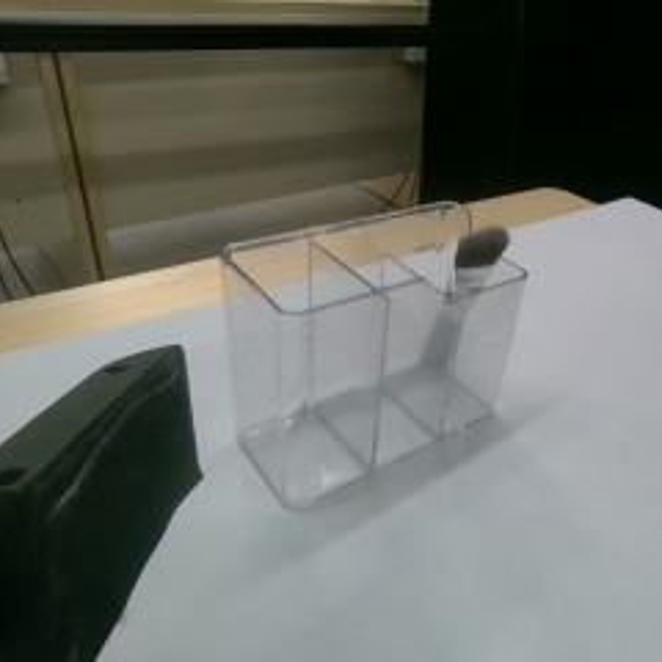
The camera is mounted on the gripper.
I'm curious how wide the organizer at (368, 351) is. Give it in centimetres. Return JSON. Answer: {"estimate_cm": 13.2}
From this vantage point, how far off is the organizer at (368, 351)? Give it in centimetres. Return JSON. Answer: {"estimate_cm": 23.4}
